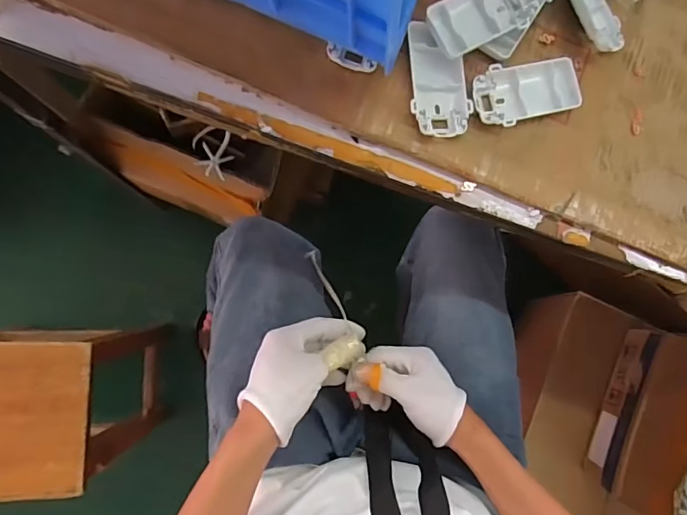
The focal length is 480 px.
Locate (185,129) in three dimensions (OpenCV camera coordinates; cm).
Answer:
(-20.6, -17.3, 70.2)

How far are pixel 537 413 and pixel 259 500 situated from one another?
0.548 m

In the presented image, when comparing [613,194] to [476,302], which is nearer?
[613,194]

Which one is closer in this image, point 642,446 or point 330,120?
point 330,120

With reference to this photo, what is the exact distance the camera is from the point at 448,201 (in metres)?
0.410

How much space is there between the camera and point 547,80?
40.5 cm

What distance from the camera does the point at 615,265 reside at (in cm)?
41.8

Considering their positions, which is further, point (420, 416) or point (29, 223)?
point (29, 223)

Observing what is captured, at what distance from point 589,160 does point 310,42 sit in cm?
26.2

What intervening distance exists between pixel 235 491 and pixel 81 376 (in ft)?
1.333

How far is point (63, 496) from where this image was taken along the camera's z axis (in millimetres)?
676

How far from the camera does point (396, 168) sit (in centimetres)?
40.8

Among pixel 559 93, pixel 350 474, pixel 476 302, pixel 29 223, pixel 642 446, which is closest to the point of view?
pixel 559 93

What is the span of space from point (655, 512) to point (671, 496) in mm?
43

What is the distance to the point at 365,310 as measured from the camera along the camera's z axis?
1.056 m

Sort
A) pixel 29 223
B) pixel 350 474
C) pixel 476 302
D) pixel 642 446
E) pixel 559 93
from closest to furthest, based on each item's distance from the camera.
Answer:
1. pixel 559 93
2. pixel 350 474
3. pixel 476 302
4. pixel 642 446
5. pixel 29 223

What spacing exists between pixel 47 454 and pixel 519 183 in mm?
699

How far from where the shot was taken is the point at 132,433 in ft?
2.825

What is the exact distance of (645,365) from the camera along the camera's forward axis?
2.257 feet

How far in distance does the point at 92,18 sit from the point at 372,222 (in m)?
0.671

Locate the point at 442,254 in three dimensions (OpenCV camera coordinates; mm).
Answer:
(124, -4, 567)

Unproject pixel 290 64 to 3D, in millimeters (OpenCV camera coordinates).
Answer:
(-38, -156, 405)

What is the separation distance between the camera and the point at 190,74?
406 millimetres
